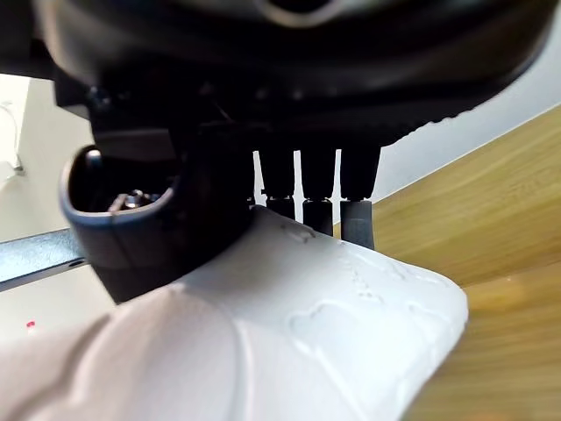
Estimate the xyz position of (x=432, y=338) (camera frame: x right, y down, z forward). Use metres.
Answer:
(0.042, 0.036, 0.076)

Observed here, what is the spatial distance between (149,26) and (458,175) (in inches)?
4.99

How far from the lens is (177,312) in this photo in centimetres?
5.2

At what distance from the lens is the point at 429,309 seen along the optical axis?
85mm

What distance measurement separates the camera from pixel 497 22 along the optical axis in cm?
3.9

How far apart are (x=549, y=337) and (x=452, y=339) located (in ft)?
0.156

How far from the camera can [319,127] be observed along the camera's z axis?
0.199 feet

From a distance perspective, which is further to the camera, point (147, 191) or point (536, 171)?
point (536, 171)

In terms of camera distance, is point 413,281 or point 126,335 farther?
point 413,281

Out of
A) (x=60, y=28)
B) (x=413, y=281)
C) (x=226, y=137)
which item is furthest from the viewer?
(x=413, y=281)

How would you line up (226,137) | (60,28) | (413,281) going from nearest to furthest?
(60,28), (226,137), (413,281)

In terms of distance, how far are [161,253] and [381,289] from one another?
0.060 m

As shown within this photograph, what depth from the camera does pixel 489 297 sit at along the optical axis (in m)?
0.108

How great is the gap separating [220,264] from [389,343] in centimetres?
4.7

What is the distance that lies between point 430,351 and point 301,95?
0.074 meters

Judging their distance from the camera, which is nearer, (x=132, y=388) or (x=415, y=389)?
(x=132, y=388)

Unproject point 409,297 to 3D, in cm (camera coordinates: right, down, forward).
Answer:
(4.0, 2.7, 8.6)

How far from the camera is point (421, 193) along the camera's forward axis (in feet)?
0.418

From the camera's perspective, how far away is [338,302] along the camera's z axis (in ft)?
0.207

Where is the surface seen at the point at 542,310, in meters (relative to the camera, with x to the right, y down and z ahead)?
(0.095, 0.036, 0.096)

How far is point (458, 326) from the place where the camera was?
82mm

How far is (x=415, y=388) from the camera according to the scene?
6.4 centimetres
